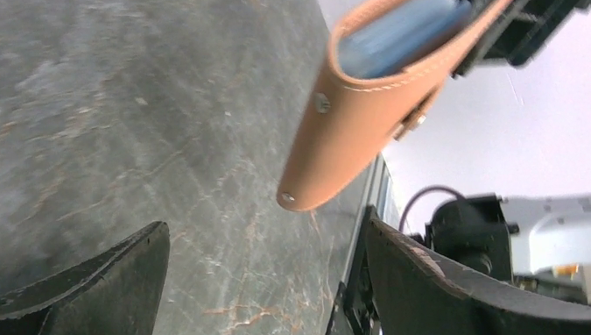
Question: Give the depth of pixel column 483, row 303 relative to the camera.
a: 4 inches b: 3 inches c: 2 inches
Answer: b

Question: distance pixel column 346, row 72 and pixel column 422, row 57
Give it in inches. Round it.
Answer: 1 inch

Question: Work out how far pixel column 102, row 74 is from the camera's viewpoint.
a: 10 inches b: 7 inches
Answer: b

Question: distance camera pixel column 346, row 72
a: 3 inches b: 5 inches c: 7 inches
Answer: b

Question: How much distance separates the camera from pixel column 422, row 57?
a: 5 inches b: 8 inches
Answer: a

